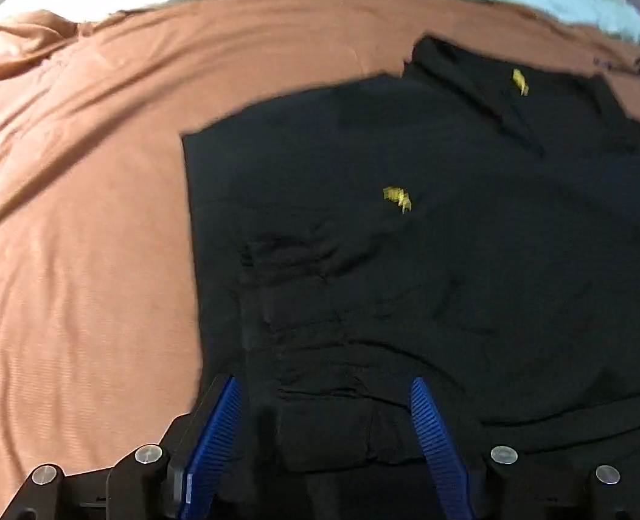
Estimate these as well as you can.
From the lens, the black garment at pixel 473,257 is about 19 cm away.
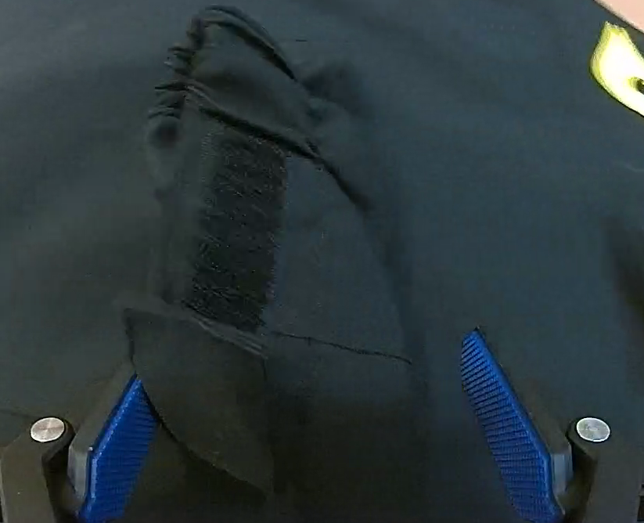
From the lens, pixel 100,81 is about 20 cm away.
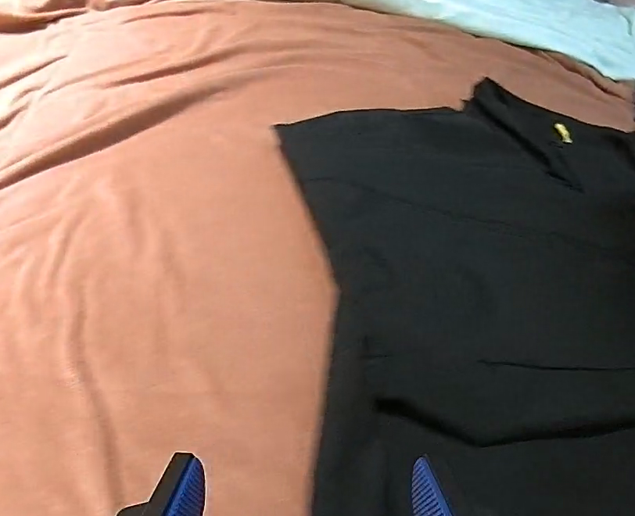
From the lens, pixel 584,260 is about 31 cm away.
